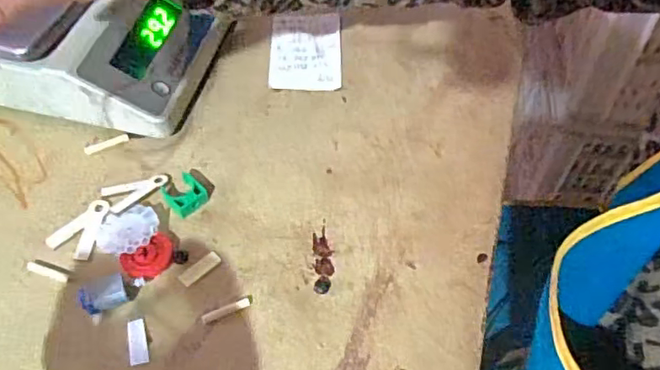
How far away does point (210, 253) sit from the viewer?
1.251 feet

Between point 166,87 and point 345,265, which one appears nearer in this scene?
point 345,265

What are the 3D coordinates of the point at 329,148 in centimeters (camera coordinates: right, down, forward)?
(0.0, -2.7, 43.4)

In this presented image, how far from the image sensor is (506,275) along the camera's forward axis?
506 mm

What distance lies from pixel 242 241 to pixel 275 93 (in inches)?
5.38

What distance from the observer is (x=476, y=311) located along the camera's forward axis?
0.361 metres

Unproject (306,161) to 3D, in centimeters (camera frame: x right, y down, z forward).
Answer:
(-1.7, -1.7, 42.6)

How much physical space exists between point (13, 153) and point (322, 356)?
271mm

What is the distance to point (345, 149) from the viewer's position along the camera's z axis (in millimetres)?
434

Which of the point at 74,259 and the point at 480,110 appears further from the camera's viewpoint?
the point at 480,110

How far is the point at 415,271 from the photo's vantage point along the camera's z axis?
37.6 cm

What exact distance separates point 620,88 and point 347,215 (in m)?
0.396

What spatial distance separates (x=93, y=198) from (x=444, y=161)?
253 mm

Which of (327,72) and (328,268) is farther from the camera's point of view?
(327,72)

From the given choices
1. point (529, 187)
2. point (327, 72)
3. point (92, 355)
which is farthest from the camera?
point (529, 187)

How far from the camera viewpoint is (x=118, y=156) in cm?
42.6

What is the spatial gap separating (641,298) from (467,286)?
0.373 ft

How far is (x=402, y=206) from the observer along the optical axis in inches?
16.10

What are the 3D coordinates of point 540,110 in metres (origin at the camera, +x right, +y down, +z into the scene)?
(0.281, -0.100, 0.775)

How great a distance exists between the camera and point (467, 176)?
42.3 centimetres

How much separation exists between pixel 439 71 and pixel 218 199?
21.4 cm

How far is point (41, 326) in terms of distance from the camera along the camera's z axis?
1.155 ft

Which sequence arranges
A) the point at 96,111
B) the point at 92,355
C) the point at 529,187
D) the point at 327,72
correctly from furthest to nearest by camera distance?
the point at 529,187
the point at 327,72
the point at 96,111
the point at 92,355
